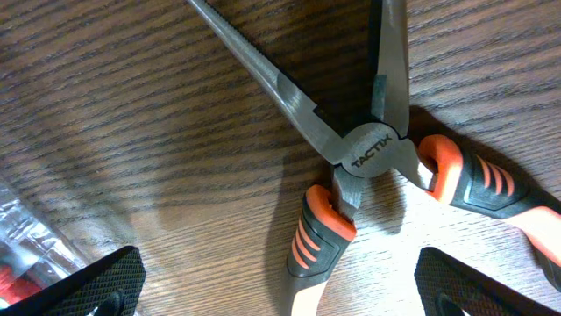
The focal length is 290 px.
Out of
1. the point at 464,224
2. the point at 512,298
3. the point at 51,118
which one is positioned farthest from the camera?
the point at 464,224

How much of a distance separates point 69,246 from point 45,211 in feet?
0.05

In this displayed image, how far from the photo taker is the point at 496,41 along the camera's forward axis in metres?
0.07

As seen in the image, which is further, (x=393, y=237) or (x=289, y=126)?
(x=393, y=237)

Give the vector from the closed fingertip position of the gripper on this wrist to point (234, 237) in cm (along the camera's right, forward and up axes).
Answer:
(-1.6, 1.1, 0.5)

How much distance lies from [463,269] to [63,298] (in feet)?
0.32

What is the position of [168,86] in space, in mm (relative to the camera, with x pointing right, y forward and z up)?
(-31, 80, 20)

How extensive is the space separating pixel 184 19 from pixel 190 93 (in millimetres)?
19

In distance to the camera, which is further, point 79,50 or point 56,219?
point 56,219

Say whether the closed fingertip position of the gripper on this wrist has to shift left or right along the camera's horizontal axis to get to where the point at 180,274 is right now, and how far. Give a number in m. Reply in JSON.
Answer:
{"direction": "left", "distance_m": 0.039}

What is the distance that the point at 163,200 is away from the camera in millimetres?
97

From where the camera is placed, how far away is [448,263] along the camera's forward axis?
79 millimetres

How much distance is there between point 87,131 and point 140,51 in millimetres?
31

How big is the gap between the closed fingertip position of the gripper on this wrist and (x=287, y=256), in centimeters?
1.7

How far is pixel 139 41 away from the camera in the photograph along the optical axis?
0.07 m

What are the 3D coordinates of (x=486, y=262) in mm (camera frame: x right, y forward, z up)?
(84, 113, -43)

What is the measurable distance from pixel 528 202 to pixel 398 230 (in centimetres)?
3.9

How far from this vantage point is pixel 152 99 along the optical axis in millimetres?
82

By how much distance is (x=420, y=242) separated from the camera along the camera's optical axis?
108 millimetres

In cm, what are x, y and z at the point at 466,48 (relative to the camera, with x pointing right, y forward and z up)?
(5.1, 7.6, 2.9)

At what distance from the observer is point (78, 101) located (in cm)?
8.1

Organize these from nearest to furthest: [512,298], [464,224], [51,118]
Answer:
[512,298] < [51,118] < [464,224]

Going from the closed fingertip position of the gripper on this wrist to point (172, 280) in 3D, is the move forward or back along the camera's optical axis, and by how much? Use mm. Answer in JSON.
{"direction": "forward", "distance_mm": 21}

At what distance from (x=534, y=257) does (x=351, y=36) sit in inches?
4.56

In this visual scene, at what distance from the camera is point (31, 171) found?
92 millimetres

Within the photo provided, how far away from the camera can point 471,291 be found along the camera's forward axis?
69 mm

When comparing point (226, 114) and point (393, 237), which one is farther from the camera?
point (393, 237)
